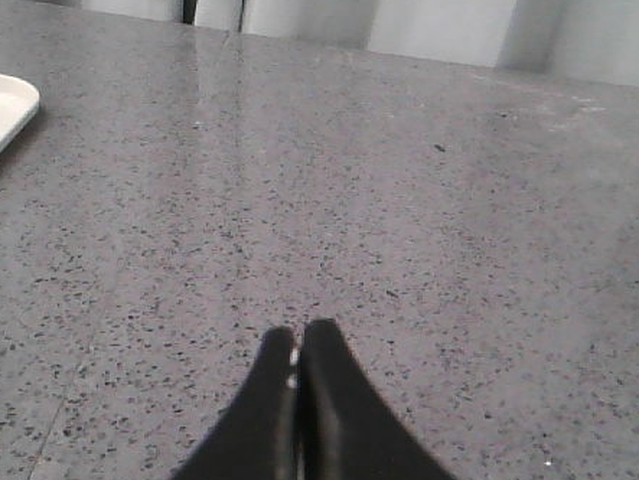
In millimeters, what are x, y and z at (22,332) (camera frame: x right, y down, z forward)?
(-115, 36, 277)

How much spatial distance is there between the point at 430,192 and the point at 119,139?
18.9 cm

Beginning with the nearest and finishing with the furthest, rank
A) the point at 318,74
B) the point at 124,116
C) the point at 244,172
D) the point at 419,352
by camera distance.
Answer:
the point at 419,352, the point at 244,172, the point at 124,116, the point at 318,74

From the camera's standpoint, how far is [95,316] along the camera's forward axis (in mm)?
290

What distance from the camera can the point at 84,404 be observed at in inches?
9.96

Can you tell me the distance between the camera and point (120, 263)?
0.32 metres

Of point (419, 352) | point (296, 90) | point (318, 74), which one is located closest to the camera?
point (419, 352)

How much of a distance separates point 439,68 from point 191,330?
404mm

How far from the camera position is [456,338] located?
0.31m

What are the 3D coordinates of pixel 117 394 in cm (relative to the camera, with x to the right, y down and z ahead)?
(-7.3, 5.5, 25.9)

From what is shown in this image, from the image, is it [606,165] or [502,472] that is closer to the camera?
[502,472]

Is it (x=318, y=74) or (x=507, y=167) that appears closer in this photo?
(x=507, y=167)

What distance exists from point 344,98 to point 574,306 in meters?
0.25

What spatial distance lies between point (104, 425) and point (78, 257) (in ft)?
0.32

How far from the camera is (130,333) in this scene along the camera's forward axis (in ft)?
0.94

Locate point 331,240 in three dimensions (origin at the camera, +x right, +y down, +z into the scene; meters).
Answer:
(0.006, 0.000, 0.363)

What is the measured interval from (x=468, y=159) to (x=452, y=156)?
10 mm

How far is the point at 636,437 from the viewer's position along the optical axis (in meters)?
0.28

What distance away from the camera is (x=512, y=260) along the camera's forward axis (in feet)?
1.22

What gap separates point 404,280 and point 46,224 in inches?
6.83

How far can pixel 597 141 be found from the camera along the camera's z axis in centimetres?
52.6

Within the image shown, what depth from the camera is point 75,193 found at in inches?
14.30
